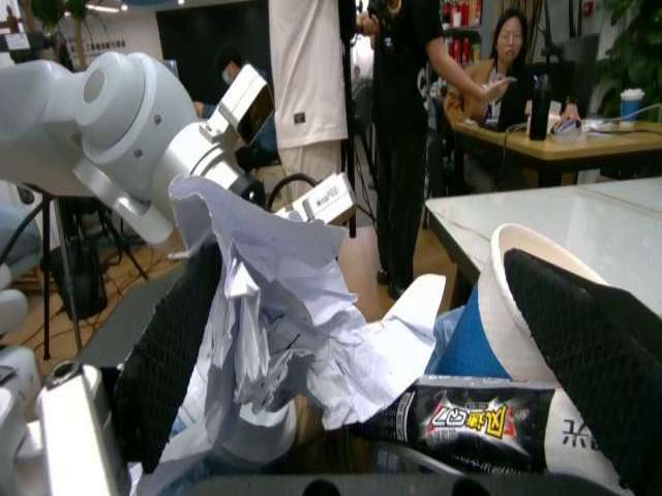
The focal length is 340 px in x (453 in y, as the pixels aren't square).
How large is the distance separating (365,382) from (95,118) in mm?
249

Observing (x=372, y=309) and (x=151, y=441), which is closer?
(x=151, y=441)

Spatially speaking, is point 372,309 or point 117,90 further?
point 372,309

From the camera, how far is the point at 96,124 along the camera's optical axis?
0.251 metres

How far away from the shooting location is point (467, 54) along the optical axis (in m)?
2.703

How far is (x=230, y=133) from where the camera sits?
287 millimetres

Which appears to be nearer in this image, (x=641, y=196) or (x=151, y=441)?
(x=151, y=441)

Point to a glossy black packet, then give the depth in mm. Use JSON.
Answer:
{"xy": [471, 420], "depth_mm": 114}

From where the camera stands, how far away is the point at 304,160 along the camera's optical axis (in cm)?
128.2

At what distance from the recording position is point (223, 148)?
281 millimetres

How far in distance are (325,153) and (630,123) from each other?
4.980 feet

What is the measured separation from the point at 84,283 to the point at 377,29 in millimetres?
1894

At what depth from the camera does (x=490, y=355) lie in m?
0.137

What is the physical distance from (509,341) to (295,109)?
1.179m

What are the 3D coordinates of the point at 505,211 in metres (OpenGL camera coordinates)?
(0.405, 0.065, -0.764)

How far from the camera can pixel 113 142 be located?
258 mm

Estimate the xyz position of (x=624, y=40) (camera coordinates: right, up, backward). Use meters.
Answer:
(1.950, 1.032, -2.189)

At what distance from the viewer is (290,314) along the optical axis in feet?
0.472
